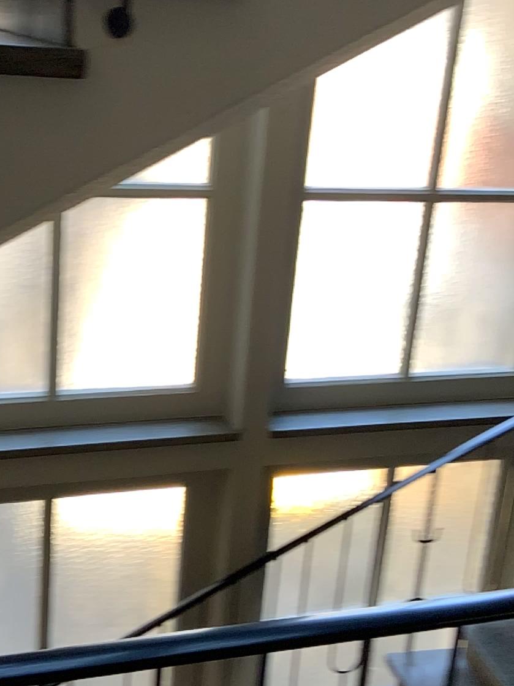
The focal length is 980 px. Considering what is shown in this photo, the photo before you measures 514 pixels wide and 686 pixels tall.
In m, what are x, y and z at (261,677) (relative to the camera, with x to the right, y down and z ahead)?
(0.02, 1.56, 4.62)

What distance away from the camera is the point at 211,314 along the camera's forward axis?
409 centimetres

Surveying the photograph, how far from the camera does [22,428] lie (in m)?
3.95

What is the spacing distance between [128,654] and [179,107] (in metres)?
1.01

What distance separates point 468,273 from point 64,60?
309 cm

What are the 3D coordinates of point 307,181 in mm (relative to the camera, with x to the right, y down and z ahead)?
(206, -664, 3999)

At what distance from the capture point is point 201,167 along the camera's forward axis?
3908 millimetres

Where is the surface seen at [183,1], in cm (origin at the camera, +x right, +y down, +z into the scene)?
(-13, -60, 171)

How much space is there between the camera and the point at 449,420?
4532mm

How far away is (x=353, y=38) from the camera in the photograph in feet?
6.08

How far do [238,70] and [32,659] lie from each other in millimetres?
1111

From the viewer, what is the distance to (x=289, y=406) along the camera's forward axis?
4277mm

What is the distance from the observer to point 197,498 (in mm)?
4251

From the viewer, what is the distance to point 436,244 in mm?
4344

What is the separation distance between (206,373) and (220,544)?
0.77 meters

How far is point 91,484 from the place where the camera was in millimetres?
3956
